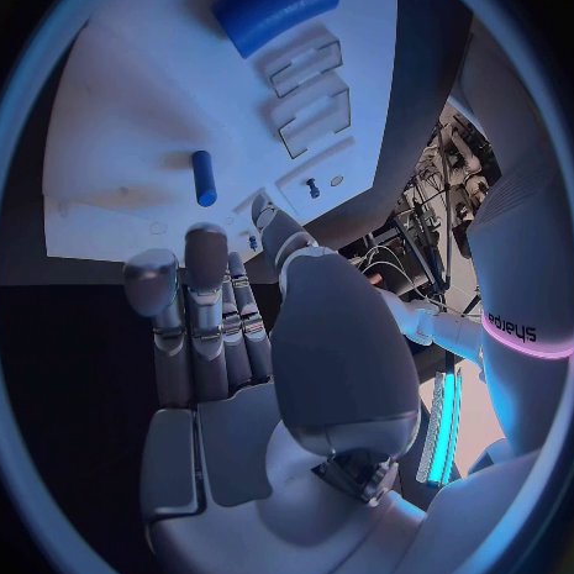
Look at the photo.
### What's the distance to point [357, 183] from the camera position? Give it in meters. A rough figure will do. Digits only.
0.28

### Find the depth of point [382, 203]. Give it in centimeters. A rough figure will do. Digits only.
42

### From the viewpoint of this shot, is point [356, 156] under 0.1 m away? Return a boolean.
false

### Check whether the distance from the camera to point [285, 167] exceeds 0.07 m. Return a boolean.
true

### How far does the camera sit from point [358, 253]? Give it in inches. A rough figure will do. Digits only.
66

